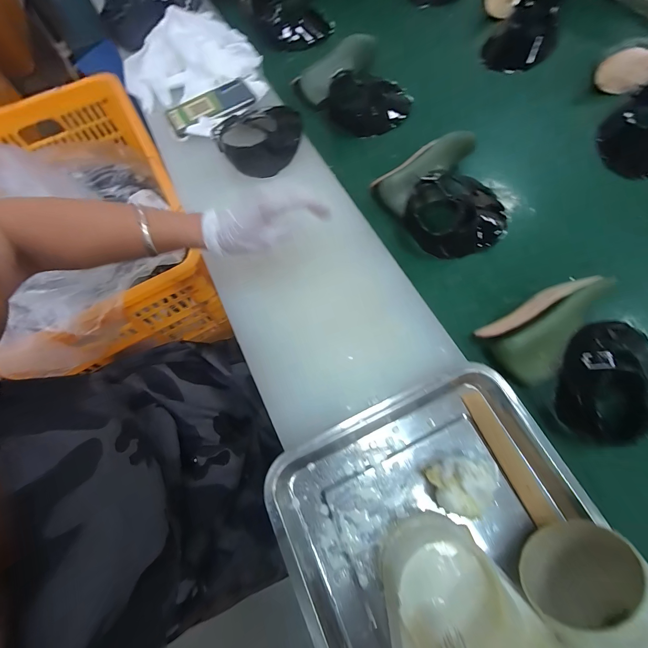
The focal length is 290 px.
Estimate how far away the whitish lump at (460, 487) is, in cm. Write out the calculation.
Opposite edges: (423, 475), (497, 475)
Physical span ≈ 7.4 cm
Span in pixels = 497 - 423 = 74 px
Depth = focal length · physical span / span in pixels = 290 · 7.4 / 74 = 29.0 cm
